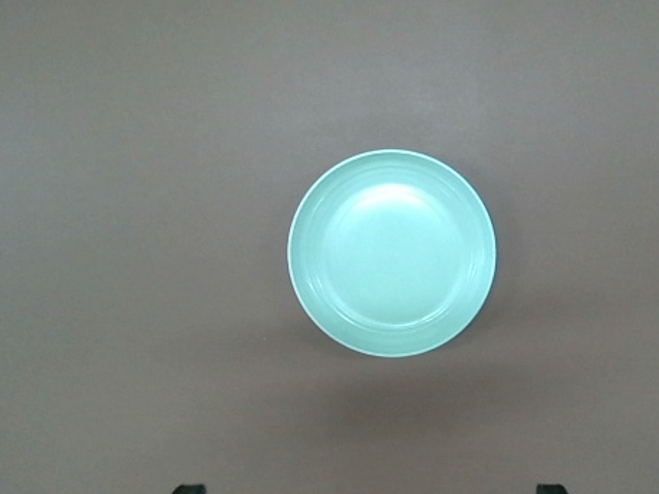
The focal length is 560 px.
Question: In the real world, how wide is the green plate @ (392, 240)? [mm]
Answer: 197

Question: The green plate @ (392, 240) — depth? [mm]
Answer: 546

